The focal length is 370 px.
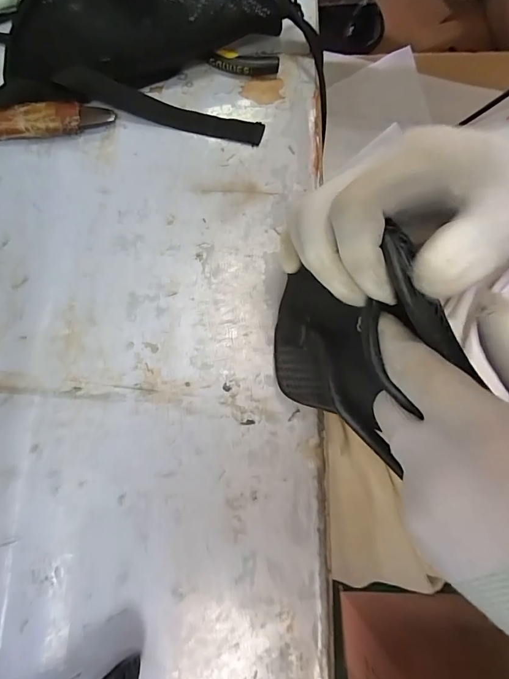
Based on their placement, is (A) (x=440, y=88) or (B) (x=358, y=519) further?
(A) (x=440, y=88)

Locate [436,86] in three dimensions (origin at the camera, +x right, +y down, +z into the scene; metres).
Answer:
(0.374, -0.540, 0.756)

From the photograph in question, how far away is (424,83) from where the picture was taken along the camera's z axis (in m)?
0.747

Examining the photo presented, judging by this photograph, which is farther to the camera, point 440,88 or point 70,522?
point 440,88

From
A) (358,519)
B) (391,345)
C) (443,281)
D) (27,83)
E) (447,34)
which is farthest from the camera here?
(447,34)

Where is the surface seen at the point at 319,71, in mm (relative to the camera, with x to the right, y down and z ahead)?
(64, -277, 350)

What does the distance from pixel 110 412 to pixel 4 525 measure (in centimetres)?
9.7

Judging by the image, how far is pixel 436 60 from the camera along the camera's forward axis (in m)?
0.703

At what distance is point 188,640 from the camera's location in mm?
250

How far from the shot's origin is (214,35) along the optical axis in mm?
311

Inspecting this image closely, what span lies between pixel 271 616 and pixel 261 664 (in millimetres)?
23

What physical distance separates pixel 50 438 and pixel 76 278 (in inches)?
4.89

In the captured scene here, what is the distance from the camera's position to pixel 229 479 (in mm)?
273

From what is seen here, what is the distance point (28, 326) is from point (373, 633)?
3.011 feet

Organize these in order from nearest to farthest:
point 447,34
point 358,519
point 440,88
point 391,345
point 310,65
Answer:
point 391,345, point 310,65, point 358,519, point 440,88, point 447,34

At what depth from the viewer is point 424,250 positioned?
162 millimetres

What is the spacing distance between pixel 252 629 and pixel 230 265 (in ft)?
0.794

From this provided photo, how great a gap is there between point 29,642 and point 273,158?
0.395 m

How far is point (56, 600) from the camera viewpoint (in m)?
0.243

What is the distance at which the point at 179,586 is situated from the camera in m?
0.257

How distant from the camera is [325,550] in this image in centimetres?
27.2

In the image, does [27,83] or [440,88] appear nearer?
[27,83]

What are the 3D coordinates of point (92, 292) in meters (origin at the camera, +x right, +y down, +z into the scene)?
(-0.136, -0.042, 0.284)
